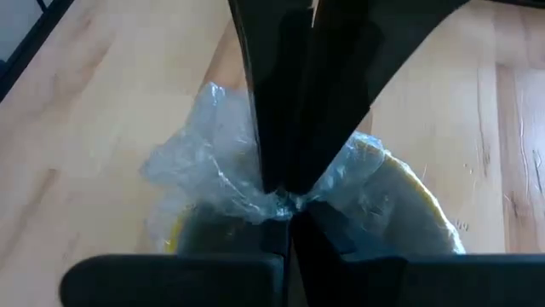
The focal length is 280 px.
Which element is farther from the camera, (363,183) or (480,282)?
(363,183)

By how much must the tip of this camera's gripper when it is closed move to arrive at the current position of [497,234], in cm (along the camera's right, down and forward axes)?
(13.5, 3.3, 6.7)

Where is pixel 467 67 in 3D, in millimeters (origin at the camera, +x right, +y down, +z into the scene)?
(155, -69, 217)

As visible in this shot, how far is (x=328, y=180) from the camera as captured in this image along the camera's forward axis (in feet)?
0.32

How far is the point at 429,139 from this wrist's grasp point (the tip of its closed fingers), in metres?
0.14

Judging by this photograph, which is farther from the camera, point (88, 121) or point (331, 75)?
point (88, 121)

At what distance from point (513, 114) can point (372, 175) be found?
0.599 feet

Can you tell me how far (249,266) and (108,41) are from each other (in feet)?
0.82

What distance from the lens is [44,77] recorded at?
211mm

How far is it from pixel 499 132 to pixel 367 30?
21.0cm

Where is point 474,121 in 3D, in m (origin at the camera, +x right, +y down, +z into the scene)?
(0.151, -0.024, 0.203)

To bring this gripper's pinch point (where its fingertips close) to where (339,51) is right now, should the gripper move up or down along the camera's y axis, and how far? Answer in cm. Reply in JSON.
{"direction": "up", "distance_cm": 3.9}

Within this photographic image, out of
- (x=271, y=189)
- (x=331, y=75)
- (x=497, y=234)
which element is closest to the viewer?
(x=331, y=75)

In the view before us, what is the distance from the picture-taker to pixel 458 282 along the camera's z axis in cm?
3.6

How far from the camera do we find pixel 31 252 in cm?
17.1

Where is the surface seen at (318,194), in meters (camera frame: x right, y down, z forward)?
(0.016, 0.014, 0.096)

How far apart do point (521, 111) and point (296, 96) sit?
0.765ft

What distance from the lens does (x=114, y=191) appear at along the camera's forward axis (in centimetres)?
18.3

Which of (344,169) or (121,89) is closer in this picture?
(344,169)

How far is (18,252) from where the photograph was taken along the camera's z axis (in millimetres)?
171

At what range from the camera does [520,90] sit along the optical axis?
21.0 cm

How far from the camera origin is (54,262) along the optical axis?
0.17 meters

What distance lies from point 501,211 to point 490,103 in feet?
0.27

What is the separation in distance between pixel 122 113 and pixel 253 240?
7.13 inches

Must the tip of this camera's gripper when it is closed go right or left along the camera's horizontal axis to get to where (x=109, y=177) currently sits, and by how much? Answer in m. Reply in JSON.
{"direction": "left", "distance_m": 0.121}

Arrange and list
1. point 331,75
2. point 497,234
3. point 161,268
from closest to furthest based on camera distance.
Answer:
point 161,268, point 331,75, point 497,234

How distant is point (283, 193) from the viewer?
0.09 meters
